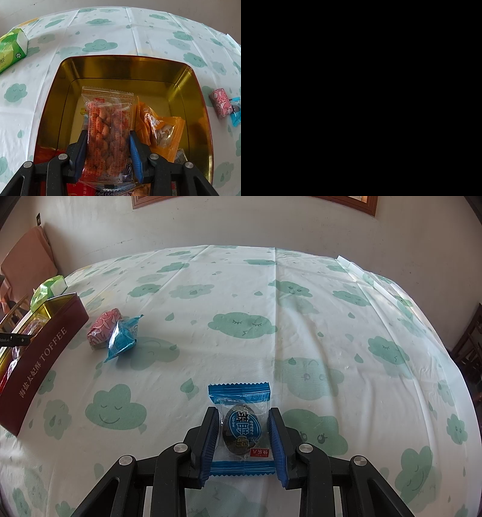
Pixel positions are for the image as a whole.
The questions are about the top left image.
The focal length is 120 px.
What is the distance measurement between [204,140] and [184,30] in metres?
0.343

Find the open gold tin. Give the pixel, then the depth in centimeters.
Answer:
[125,67], 16.1 centimeters

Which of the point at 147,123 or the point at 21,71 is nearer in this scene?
the point at 147,123

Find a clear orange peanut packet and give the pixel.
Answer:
[108, 132]

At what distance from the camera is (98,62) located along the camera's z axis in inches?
5.97

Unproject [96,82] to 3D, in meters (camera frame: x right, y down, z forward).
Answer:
(-0.036, -0.024, 0.181)

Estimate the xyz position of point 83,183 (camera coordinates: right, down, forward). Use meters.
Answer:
(-0.034, 0.083, 0.093)

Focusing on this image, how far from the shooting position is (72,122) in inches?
5.99

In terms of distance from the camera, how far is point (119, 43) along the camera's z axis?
237 millimetres

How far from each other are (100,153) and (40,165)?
0.054 m

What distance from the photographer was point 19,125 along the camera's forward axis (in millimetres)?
142

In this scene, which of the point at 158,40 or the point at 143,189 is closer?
the point at 143,189

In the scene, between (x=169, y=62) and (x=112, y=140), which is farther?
(x=169, y=62)

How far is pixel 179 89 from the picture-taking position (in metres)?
0.179

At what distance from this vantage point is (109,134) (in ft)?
0.348

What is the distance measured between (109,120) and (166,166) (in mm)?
65

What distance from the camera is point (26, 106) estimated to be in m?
0.159

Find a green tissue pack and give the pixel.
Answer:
[5, 53]

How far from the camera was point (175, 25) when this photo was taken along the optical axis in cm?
31.1

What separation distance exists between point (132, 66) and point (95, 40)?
137 millimetres

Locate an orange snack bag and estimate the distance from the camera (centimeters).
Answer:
[160, 130], 11.8 centimeters
